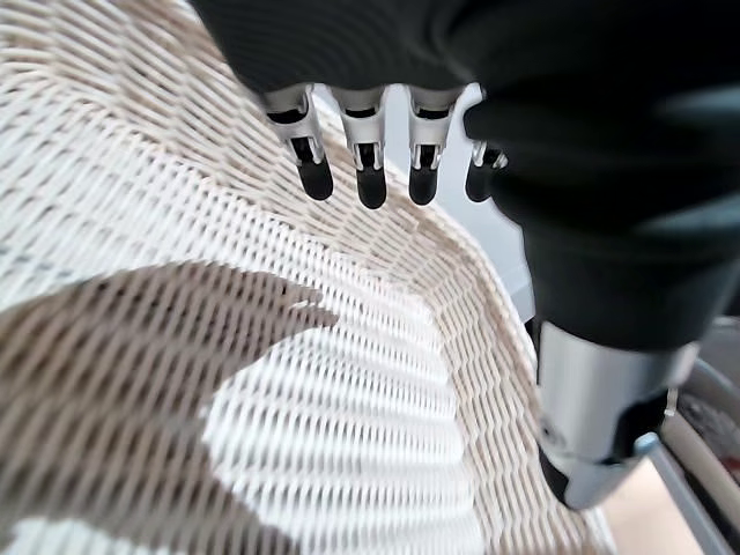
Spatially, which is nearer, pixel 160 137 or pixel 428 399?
pixel 160 137

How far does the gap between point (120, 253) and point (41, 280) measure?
1.09 inches

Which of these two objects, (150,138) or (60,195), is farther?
(150,138)

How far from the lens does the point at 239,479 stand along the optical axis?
5.01 inches

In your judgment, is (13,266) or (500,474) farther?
(500,474)

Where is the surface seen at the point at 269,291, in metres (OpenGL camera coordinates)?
(-0.055, 0.003, -0.185)

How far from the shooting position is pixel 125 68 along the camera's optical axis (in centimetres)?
16.4

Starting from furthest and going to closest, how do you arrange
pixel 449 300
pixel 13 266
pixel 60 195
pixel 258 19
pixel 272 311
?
pixel 449 300, pixel 272 311, pixel 60 195, pixel 13 266, pixel 258 19

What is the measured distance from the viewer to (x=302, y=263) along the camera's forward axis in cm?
21.6

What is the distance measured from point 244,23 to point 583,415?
0.318ft

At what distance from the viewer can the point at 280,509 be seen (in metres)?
0.132

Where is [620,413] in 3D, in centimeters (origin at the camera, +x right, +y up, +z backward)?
(4.3, -2.0, -6.4)

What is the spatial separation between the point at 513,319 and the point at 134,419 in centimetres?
23.5

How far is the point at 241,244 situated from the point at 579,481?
0.173 metres

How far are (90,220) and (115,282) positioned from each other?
0.092 feet

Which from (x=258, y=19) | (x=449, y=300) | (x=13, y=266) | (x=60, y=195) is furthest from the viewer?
(x=449, y=300)

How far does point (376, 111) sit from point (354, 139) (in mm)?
16

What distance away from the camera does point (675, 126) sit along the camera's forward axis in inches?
1.67

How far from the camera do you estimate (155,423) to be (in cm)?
11.8

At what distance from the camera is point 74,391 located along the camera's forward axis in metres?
0.108

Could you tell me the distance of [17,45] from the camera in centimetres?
14.2

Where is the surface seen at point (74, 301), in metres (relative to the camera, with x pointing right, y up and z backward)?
(-0.100, -0.001, -0.120)

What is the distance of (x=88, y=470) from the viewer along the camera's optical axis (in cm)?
10.1
